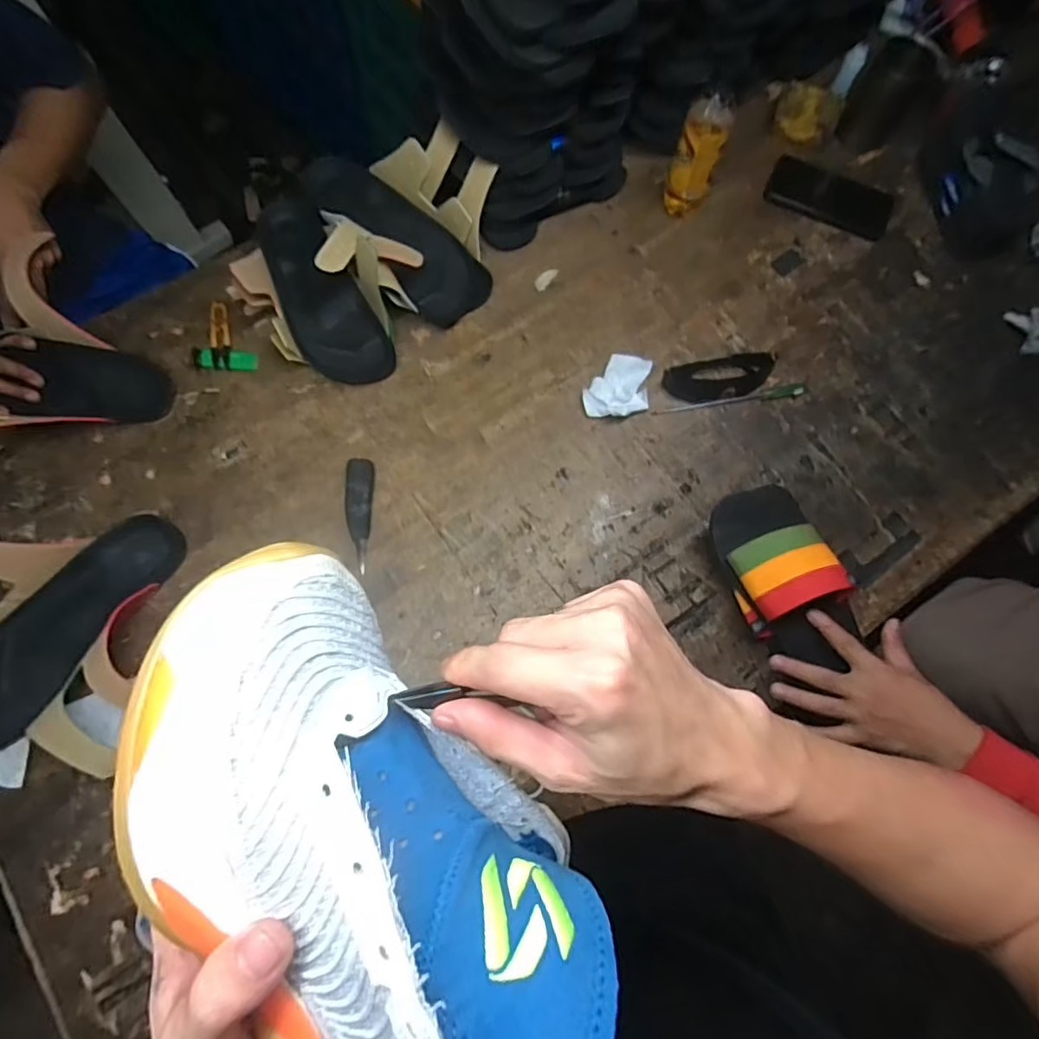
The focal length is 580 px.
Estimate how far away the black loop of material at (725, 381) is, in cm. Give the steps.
Endpoints: (661, 386), (774, 366)
Physical size ≈ 14.5 cm
Apparent size = √((774 − 661)² + (386 − 366)²) = 115 px
Distance = focal length × physical size ÷ apparent size = 580 × 14.5 ÷ 115 = 73.1 cm
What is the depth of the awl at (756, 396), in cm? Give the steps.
Endpoints: (654, 416), (806, 389)
Physical size ≈ 19.4 cm
Apparent size = √((806 − 654)² + (416 − 389)²) = 154 px
Distance = focal length × physical size ÷ apparent size = 580 × 19.4 ÷ 154 = 73.1 cm
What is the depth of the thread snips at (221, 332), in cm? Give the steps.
Endpoints: (221, 301), (219, 369)
Physical size ≈ 8.5 cm
Apparent size = √((221 − 219)² + (369 − 301)²) = 68 px
Distance = focal length × physical size ÷ apparent size = 580 × 8.5 ÷ 68 = 72.5 cm
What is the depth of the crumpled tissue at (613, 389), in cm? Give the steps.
Endpoints: (581, 391), (647, 391)
Physical size ≈ 8.1 cm
Apparent size = 647 − 581 = 66 px
Distance = focal length × physical size ÷ apparent size = 580 × 8.1 ÷ 66 = 71.2 cm
